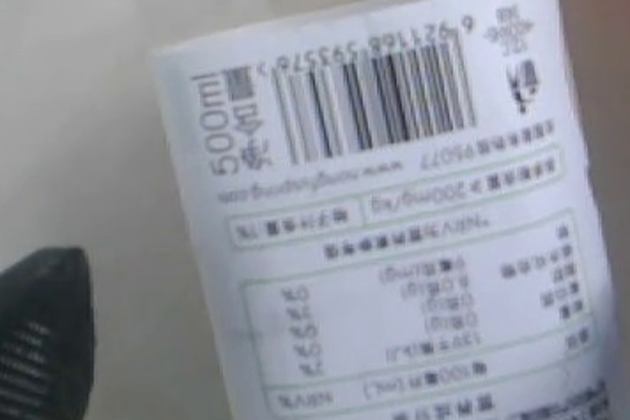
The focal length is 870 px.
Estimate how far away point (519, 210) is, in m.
0.117
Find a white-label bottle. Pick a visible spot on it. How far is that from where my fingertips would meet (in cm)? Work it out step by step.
Where the fingertips would meet: at (391, 314), depth ≈ 12.0 cm
White-label bottle: at (418, 284), depth ≈ 11.6 cm
Forward = object depth − fingertip depth = 11.6 − 12.0 = -0.4 cm
Right of the fingertips ≈ 0.4 cm
Down from the fingertips ≈ -0.5 cm
Distance = √(forward² + right² + down²) = √((-0.4)² + 0.4² + (-0.5)²) = 0.8 cm
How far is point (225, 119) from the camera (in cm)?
11.6
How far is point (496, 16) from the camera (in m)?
0.115
